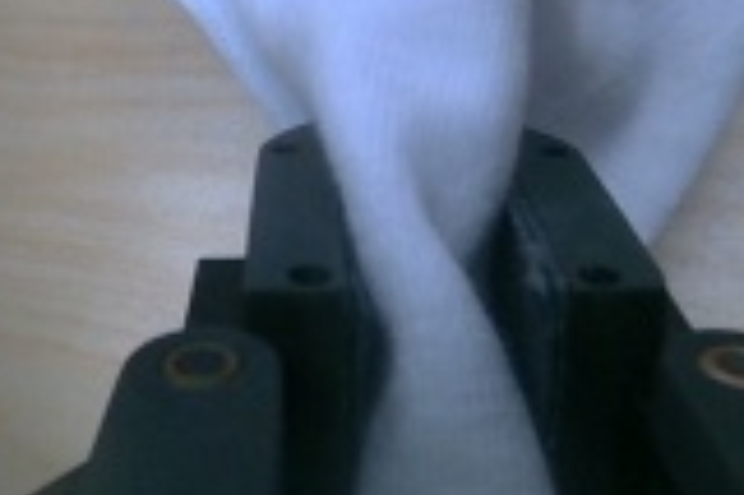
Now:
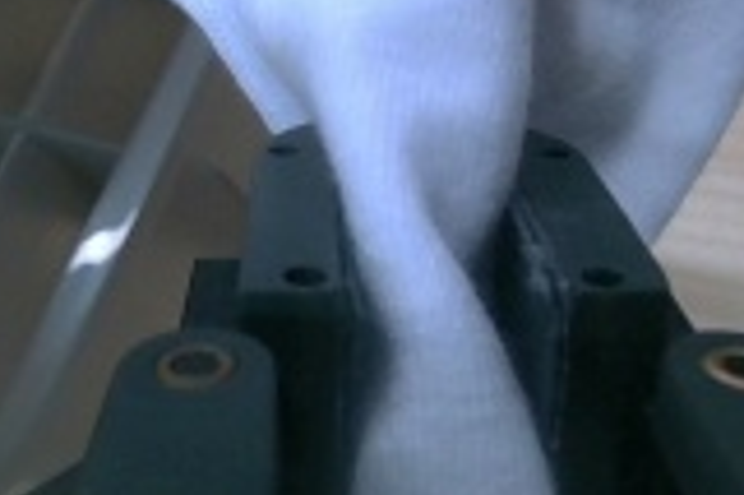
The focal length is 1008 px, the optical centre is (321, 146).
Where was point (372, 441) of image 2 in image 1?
moved
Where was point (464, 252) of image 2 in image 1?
moved
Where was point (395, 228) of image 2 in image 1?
moved
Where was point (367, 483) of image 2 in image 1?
moved
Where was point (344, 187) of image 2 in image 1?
moved
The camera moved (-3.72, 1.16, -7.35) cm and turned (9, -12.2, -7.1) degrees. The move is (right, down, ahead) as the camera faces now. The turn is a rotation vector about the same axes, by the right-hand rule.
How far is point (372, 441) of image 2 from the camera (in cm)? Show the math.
In image 1: it moved, so can't triangulate
Depth ≈ 8.2 cm
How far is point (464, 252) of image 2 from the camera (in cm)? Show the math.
In image 1: it moved, so can't triangulate
Depth ≈ 8.9 cm
